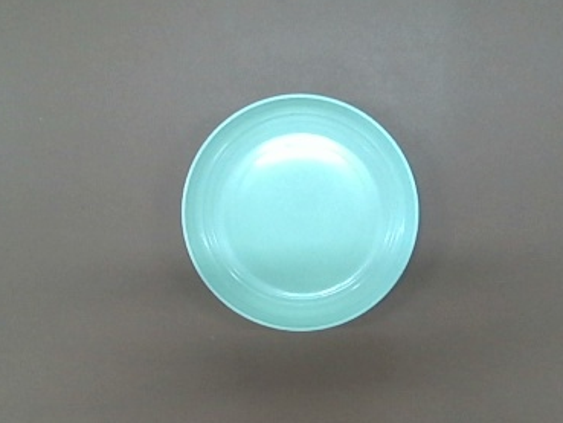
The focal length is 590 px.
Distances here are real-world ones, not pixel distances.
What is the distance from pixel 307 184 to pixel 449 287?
0.507 ft

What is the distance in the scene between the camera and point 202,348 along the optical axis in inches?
21.15

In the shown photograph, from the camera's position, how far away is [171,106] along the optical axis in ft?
1.709

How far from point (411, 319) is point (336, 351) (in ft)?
0.239

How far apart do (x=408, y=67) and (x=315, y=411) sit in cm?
31.4

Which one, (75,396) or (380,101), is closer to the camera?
(380,101)

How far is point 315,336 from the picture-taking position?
528 millimetres

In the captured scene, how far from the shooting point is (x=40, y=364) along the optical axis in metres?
0.551

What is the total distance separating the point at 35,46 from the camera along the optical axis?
1.722 feet

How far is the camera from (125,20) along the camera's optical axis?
51.7cm

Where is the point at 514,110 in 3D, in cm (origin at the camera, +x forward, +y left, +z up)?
(50.0, -19.5, 8.3)

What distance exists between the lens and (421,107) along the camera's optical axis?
1.658 ft

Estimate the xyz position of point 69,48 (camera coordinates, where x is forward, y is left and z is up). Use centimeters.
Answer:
(52.3, 18.4, 14.1)

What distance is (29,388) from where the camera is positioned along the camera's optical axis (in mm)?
554

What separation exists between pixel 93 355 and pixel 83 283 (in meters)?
0.069

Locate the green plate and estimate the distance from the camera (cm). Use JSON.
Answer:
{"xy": [301, 214], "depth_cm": 51.4}

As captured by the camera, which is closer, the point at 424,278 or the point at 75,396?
the point at 424,278
